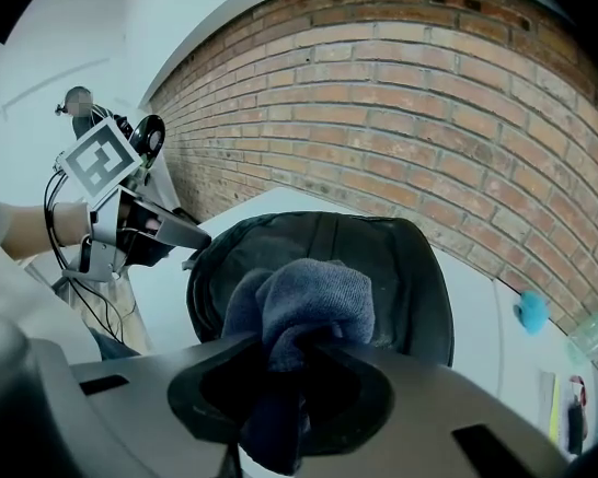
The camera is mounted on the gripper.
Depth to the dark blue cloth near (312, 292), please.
9.4 cm
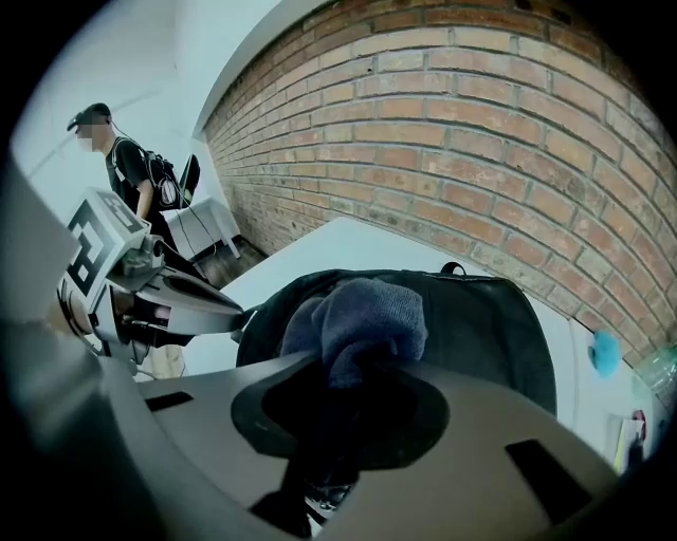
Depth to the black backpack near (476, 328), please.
11.4 cm
